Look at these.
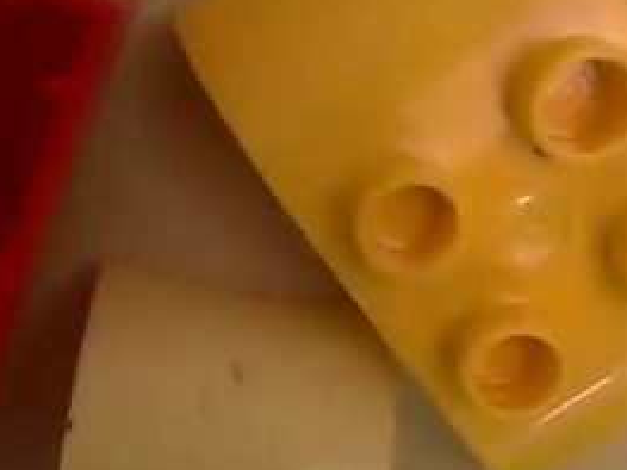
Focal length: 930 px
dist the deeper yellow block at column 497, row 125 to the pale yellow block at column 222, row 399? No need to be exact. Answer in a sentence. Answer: Measured point to point, the deeper yellow block at column 497, row 125 and the pale yellow block at column 222, row 399 are 0.04m apart.
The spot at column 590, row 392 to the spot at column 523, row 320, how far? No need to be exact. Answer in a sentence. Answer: A straight line from the spot at column 590, row 392 to the spot at column 523, row 320 would be 0.01m long.
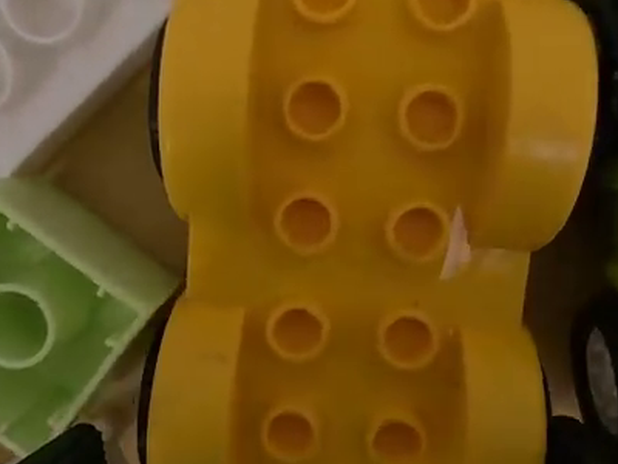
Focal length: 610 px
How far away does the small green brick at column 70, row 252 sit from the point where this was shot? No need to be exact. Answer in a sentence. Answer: The small green brick at column 70, row 252 is at a depth of 0.09m.
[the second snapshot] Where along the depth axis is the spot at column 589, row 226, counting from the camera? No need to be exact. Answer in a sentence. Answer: The estimated depth of the spot at column 589, row 226 from the camera is 0.11m.
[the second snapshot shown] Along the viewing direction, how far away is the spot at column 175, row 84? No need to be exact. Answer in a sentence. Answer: The scene depth at the spot at column 175, row 84 is 0.07m.
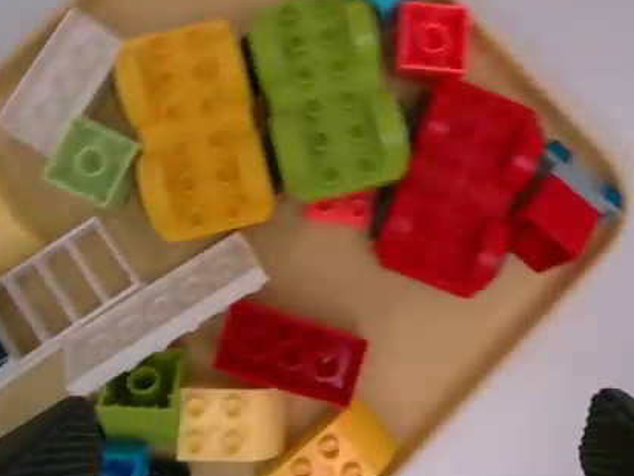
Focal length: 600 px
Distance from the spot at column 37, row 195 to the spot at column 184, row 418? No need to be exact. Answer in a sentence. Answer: The straight-line distance between the spot at column 184, row 418 and the spot at column 37, row 195 is 0.13m.
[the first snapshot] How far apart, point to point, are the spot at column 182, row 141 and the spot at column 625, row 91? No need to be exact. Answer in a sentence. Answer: Measured point to point, the spot at column 182, row 141 and the spot at column 625, row 91 are 0.04m apart.
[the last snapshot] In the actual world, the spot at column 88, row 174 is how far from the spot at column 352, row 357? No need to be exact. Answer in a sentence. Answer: Between the spot at column 88, row 174 and the spot at column 352, row 357, the distance is 0.14m.
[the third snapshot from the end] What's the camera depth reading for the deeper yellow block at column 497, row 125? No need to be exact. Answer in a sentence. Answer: From where the picture was taken, the deeper yellow block at column 497, row 125 is about 0.08m away.
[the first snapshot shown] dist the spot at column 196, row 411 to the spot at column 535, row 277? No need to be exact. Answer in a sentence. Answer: Taking depth into account, the spot at column 196, row 411 and the spot at column 535, row 277 are 0.03m apart.
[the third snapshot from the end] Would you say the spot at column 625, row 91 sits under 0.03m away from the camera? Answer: No
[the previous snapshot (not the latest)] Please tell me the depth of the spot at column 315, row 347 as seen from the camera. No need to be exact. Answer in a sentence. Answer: From where the picture was taken, the spot at column 315, row 347 is about 0.08m away.
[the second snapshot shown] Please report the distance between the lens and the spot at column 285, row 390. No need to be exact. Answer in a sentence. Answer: The range from the camera to the spot at column 285, row 390 is 0.09m.
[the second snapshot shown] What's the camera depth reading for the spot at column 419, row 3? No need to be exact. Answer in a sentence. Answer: Judging by eye, the spot at column 419, row 3 is 0.08m from the camera.
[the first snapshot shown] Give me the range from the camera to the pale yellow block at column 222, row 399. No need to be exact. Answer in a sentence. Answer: Seen from the camera, the pale yellow block at column 222, row 399 lies at a depth of 0.09m.
